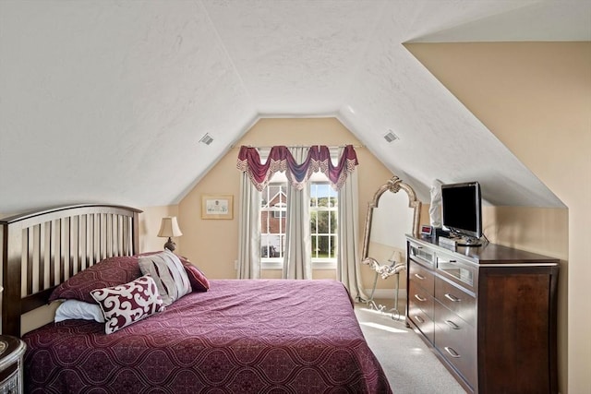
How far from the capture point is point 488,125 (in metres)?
2.38

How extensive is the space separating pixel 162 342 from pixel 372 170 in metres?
3.64

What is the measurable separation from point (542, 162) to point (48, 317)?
3.46m

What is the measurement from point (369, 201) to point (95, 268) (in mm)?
3398

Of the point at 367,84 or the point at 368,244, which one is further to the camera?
the point at 368,244

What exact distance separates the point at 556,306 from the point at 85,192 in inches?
137

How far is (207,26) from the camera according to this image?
222 cm

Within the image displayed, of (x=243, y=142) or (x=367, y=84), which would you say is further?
(x=243, y=142)

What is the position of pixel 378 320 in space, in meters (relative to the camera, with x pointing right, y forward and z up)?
(0.93, 4.03, -1.40)

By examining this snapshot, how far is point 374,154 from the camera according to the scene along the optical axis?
4.88 meters

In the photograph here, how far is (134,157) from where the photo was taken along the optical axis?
2967 millimetres

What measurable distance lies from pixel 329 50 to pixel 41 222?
7.62 feet

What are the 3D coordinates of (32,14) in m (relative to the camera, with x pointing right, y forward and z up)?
(-0.99, 1.35, 0.69)

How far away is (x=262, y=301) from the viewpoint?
2803 millimetres

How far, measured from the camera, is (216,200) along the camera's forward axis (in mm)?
4992

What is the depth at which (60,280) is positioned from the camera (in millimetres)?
2518

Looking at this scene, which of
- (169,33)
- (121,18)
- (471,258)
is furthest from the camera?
(471,258)

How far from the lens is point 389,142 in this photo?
400 centimetres

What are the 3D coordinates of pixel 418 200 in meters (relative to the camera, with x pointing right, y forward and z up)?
(1.47, 4.27, -0.04)

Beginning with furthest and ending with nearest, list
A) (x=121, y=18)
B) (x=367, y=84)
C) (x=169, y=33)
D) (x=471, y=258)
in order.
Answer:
(x=367, y=84) → (x=471, y=258) → (x=169, y=33) → (x=121, y=18)

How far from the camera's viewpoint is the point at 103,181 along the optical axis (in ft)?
9.50

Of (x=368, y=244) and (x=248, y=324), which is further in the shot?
(x=368, y=244)

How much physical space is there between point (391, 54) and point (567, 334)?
2.16 metres
